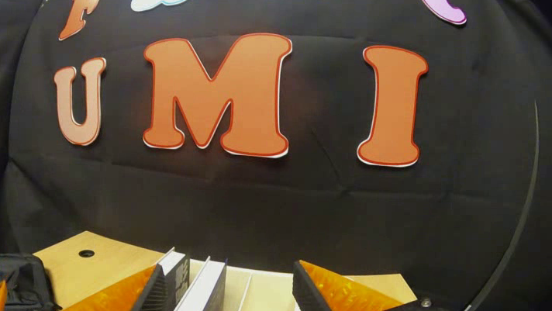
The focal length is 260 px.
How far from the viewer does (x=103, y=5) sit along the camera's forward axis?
50.1cm

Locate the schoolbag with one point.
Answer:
[1, 275]

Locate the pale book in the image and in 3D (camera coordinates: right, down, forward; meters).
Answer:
(175, 267), at (-0.127, 0.172, 0.281)

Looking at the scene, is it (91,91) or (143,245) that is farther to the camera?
(143,245)

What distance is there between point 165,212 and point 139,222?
0.407 ft

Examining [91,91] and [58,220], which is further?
[58,220]

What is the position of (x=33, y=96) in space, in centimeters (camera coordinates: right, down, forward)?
(-89.4, -28.3, 58.1)

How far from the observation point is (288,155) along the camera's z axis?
1.739ft

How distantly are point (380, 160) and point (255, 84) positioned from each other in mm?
319

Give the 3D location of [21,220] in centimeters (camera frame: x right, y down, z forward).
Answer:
(-105.0, 31.1, 59.3)

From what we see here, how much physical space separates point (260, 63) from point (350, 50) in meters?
0.192

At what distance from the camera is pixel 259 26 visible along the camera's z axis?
473 millimetres

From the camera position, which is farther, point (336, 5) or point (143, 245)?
point (143, 245)

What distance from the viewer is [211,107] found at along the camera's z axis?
0.515 metres

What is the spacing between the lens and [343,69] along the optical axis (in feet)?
1.550

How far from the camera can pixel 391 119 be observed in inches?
19.07

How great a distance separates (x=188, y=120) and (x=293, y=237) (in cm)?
40.8

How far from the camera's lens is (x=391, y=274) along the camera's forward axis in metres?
0.609

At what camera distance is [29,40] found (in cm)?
54.2
